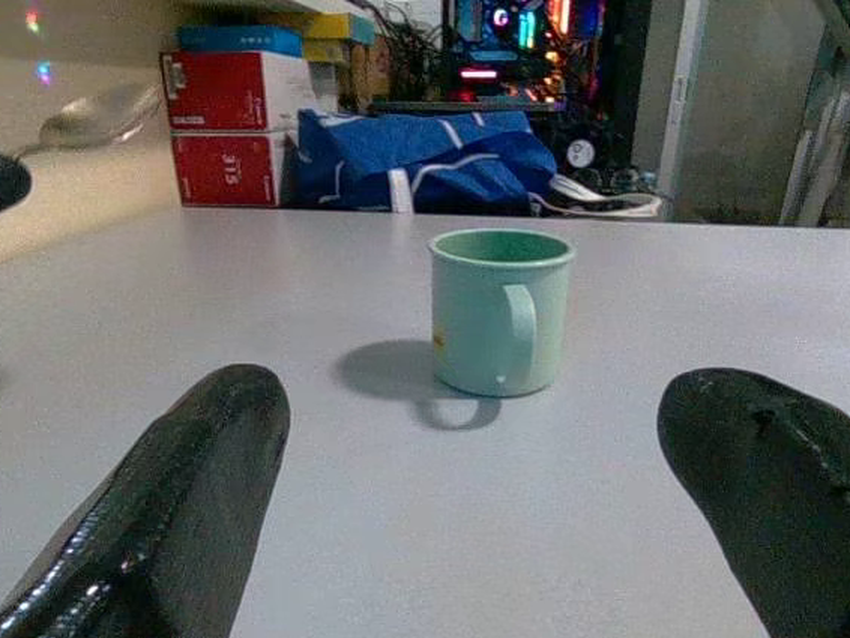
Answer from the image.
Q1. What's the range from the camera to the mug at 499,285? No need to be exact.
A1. Close to 12 inches.

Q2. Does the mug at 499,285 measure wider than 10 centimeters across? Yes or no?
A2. no

